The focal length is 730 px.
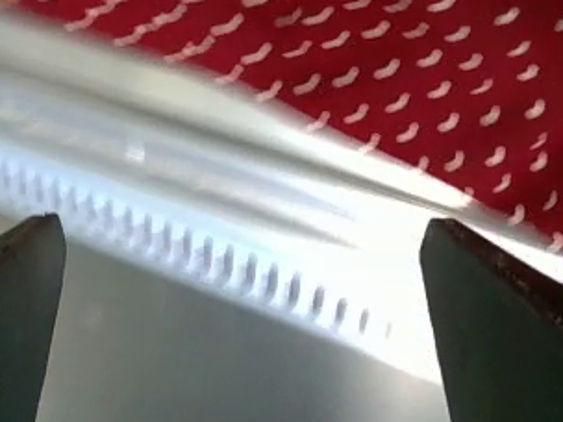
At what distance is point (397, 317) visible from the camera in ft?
0.948

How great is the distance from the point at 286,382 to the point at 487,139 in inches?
5.94

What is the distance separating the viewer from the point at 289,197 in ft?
0.933

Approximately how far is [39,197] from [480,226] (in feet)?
0.660

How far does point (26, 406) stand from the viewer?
0.389 feet

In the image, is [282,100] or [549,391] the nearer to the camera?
[549,391]

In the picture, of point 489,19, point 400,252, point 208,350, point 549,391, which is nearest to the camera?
point 549,391

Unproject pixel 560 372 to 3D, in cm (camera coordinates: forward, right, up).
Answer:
(9.3, 3.5, -2.1)

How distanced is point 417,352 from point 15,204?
0.660ft

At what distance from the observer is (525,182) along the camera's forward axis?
24.2cm

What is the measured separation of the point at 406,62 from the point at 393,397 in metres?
0.147

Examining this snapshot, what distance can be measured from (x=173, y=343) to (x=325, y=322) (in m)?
0.082

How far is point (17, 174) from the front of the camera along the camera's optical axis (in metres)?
0.337

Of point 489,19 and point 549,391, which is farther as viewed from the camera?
point 489,19

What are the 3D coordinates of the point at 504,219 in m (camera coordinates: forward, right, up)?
(0.251, 0.076, -0.004)

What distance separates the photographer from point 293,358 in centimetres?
31.9

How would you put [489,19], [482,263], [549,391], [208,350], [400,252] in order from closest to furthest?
[549,391] < [482,263] < [489,19] < [400,252] < [208,350]

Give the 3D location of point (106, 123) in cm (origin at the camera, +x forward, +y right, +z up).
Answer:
(30.1, -7.4, 3.6)

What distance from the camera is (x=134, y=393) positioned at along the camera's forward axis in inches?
14.55

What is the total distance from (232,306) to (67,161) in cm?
9.8

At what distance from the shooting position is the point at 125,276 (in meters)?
0.337

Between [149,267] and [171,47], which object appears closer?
[171,47]

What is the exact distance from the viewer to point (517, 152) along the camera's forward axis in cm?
23.6
